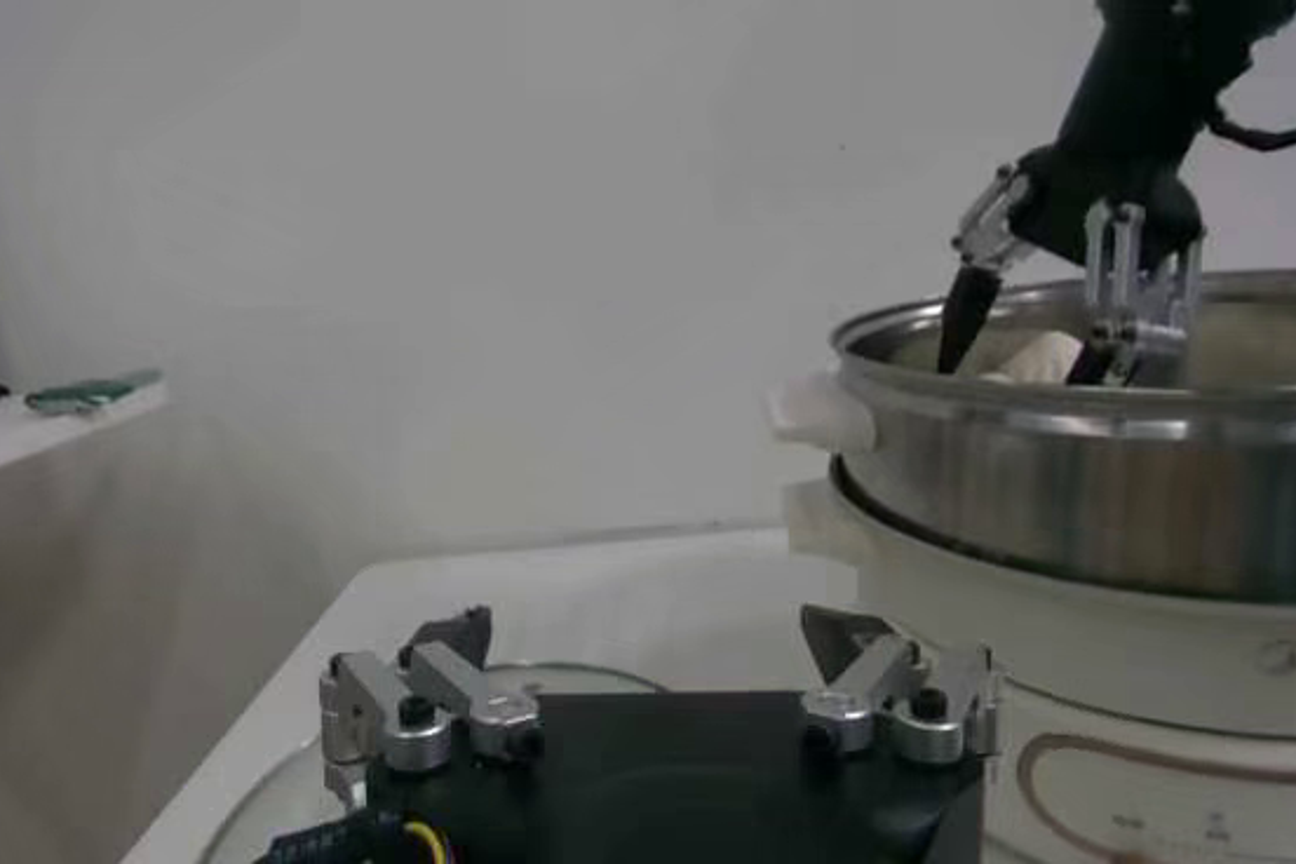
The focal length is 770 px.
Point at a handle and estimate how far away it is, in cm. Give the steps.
Pixel: (818, 414)
Edge pixels: (768, 412), (869, 412)
Size in the image = 869 - 768 = 101 px
Real size ~ 4.7 cm
Depth = focal length * real size / size in the image = 770 * 4.7 / 101 = 35.8 cm
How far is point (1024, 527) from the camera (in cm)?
28.2
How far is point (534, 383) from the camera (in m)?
0.702
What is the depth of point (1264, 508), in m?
0.238
